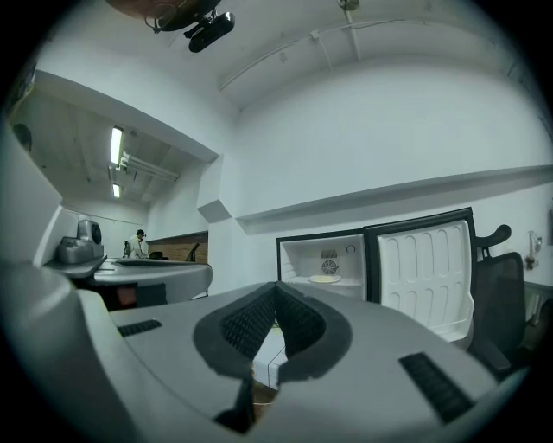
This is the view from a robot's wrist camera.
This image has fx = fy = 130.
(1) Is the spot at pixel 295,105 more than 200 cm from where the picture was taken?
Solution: No
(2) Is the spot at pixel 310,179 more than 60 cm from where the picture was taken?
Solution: Yes
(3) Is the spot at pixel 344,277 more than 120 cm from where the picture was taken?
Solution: No
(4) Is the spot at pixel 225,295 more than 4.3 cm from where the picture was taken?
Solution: Yes
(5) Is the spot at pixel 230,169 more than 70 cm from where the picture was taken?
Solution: Yes
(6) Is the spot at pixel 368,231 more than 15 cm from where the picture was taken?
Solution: Yes
